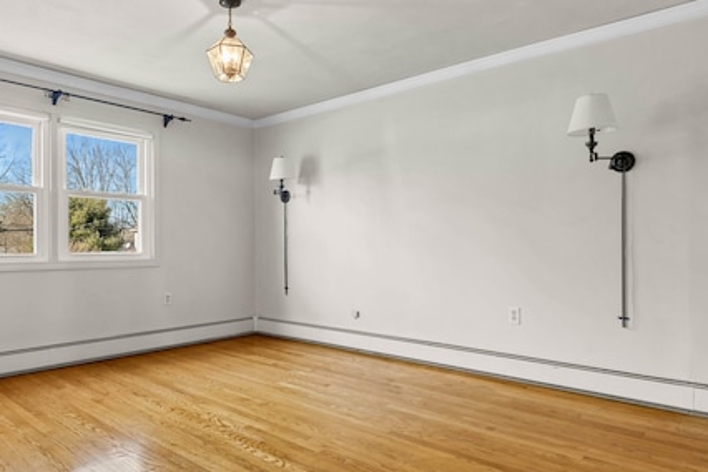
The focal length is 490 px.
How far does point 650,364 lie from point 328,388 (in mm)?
2236

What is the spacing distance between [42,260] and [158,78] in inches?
78.3

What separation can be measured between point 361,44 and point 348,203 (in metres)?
1.79

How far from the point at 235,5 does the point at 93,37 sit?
1263 mm

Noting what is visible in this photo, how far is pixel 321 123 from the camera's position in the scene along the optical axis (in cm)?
547

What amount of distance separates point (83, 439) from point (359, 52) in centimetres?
342

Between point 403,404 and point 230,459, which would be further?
point 403,404

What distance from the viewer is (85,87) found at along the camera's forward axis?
174 inches

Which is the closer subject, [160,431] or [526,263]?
[160,431]

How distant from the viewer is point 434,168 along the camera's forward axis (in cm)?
464

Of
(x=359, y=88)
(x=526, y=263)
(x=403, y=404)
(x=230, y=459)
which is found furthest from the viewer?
(x=359, y=88)

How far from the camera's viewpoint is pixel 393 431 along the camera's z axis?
9.71 feet

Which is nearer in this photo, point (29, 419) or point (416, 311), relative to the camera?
point (29, 419)

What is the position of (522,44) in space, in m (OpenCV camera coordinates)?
(1.30, -1.51, 4.09)

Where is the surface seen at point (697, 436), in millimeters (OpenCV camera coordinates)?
(1951, 1160, 3078)

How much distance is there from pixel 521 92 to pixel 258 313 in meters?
3.81

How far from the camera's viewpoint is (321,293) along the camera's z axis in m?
5.42

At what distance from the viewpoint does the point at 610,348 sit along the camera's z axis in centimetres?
375

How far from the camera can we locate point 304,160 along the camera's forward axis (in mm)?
5597

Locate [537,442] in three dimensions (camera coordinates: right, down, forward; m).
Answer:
(1.01, 1.17, 2.89)

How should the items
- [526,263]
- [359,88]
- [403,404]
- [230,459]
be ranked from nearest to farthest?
[230,459] < [403,404] < [526,263] < [359,88]

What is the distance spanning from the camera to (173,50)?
3794 millimetres

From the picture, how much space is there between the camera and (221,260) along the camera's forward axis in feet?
18.6
